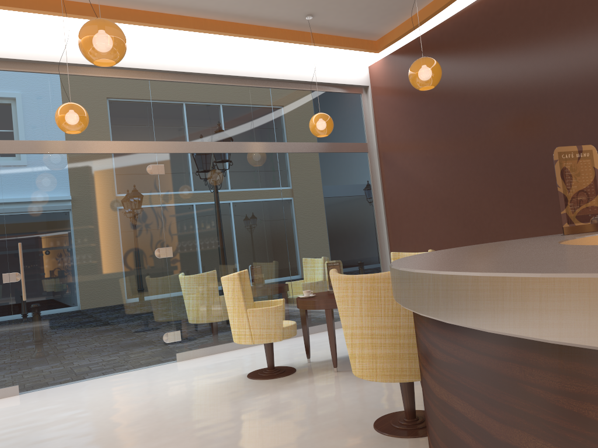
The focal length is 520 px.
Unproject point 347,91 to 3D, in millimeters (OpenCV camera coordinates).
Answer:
(717, -1977, 7706)

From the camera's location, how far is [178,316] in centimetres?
616

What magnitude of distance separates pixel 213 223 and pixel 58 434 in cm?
317

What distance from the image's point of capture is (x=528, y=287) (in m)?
0.77

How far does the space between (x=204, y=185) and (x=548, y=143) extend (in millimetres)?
3920

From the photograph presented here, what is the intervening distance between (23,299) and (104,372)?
1167 millimetres

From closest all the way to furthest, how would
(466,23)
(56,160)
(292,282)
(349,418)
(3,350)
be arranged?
(349,418)
(3,350)
(56,160)
(466,23)
(292,282)

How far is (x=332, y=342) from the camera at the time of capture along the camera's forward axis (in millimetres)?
4788

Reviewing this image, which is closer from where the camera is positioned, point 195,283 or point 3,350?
point 3,350

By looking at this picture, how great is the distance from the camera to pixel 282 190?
7.02m

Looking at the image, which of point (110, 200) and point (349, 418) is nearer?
point (349, 418)

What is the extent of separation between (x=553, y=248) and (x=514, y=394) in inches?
24.8

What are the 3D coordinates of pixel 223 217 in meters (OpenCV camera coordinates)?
(-0.95, -0.09, 6.57)

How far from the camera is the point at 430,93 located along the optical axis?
6.77m

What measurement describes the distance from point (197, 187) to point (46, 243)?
5.98 feet

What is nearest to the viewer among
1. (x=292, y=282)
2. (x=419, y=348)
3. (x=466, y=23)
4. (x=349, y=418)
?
(x=419, y=348)

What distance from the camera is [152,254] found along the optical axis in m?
6.08

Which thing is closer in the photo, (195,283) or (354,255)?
(195,283)

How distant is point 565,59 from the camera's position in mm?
4977

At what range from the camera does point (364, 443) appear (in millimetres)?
3024

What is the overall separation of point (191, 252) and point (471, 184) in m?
3.50

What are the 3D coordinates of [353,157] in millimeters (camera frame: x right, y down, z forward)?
(798, -980, 7654)

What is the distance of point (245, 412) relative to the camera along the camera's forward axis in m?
3.86
